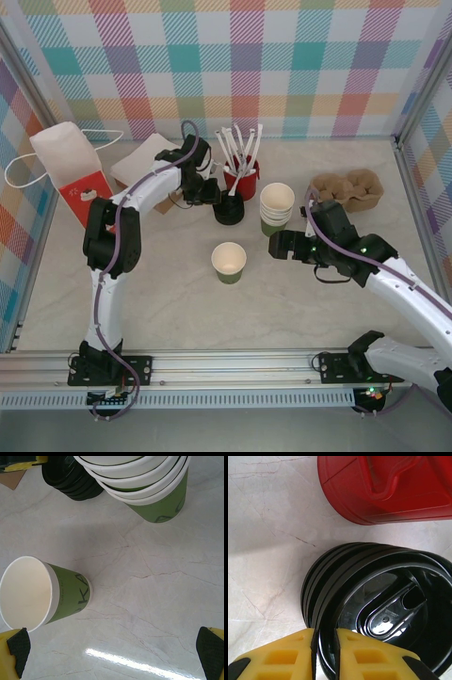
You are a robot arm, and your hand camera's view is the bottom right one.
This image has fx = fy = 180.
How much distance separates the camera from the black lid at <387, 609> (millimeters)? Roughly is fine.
116 mm
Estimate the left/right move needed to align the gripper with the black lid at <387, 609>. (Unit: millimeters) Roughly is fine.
40 mm to the right
